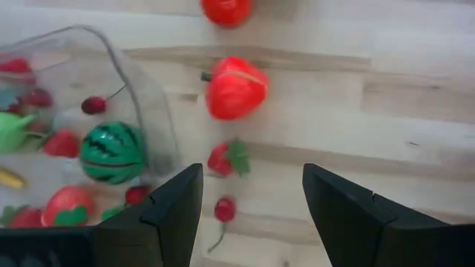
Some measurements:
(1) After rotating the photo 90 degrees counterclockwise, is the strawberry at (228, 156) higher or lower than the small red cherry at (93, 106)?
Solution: Higher.
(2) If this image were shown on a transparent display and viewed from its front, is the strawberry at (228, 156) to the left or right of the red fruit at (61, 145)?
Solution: Right.
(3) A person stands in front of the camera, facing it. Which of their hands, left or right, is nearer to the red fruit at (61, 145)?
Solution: Right.
